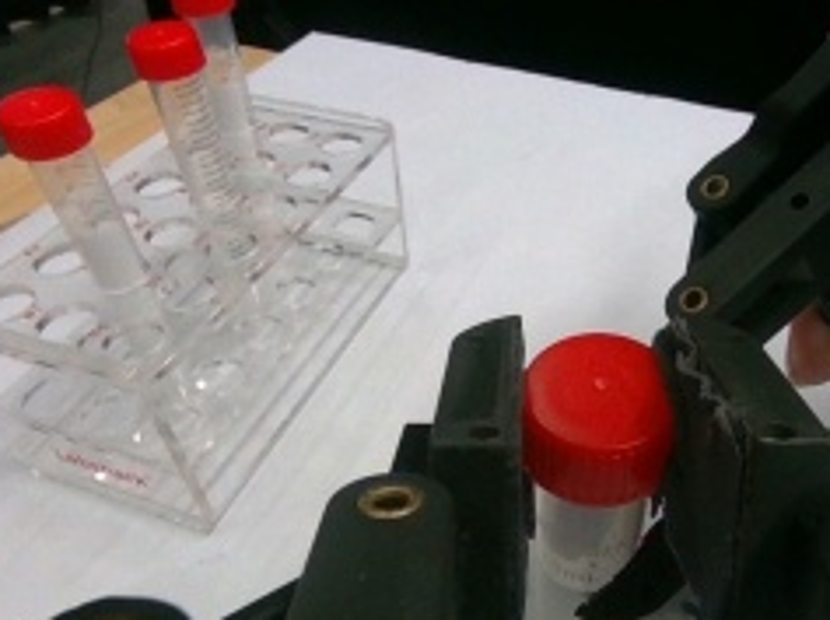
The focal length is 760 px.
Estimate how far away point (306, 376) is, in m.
0.303
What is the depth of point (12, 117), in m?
0.194
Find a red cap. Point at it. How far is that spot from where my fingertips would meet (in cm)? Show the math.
Where the fingertips would meet: pixel (589, 408), depth ≈ 11.4 cm
Red cap: pixel (600, 418), depth ≈ 8.7 cm
Forward = object depth − fingertip depth = 8.7 − 11.4 = -2.7 cm
Right of the fingertips ≈ -0.1 cm
Down from the fingertips ≈ -0.1 cm
Total distance = √(forward² + right² + down²) = √((-2.7)² + (-0.1)² + (-0.1)²) = 2.7 cm
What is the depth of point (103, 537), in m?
0.252
